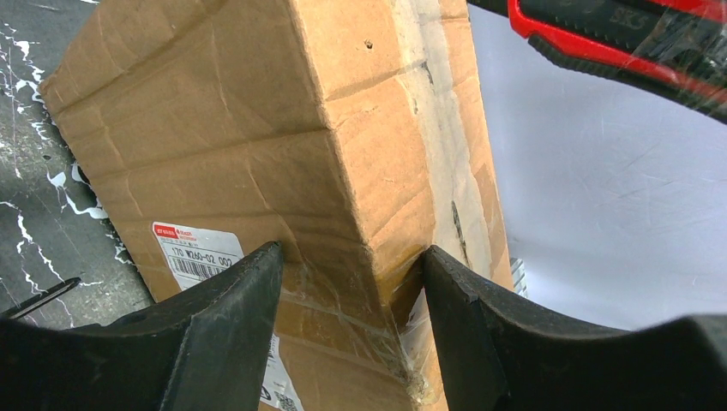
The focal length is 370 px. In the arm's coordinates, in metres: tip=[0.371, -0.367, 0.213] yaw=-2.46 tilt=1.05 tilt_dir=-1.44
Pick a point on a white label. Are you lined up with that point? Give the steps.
White label: at (201, 250)
Where the gripper would land if lowered vertically: (350, 253)
Gap right in the picture ≈ -0.029 m
Gap up in the picture ≈ -0.006 m
Picture right, in the arm's axes = (cos(yaw), sin(yaw)) = (cos(-2.46), sin(-2.46)) = (-0.777, -0.630)
Picture up, in the arm's axes = (-sin(yaw), cos(yaw)) = (0.630, -0.777)
Move = gap right × picture right + gap up × picture up = -0.029 × (-0.777, -0.630) + (-0.006) × (0.630, -0.777) = (0.019, 0.023) m
New position = tip + move = (0.371, -0.367) + (0.019, 0.023) = (0.390, -0.344) m
Length of the move = √(0.019² + 0.023²) = 0.030 m
Lined up (within 0.02 m)? 0.030 ≥ 0.02, so no
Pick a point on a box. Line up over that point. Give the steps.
Box: at (268, 120)
Where the gripper would land if lowered vertically: (350, 253)
Gap right in the picture ≈ -0.036 m
Gap up in the picture ≈ 0.047 m
Picture right, in the arm's axes = (cos(yaw), sin(yaw)) = (cos(-2.46), sin(-2.46)) = (-0.777, -0.630)
Picture up, in the arm's axes = (-sin(yaw), cos(yaw)) = (0.630, -0.777)
Move = gap right × picture right + gap up × picture up = -0.036 × (-0.777, -0.630) + 0.047 × (0.630, -0.777) = (0.058, -0.014) m
New position = tip + move = (0.371, -0.367) + (0.058, -0.014) = (0.429, -0.381) m
Length of the move = √(0.058² + (-0.014)²) = 0.060 m
Lined up before the move (within 0.02 m)? 0.060 ≥ 0.02, so no
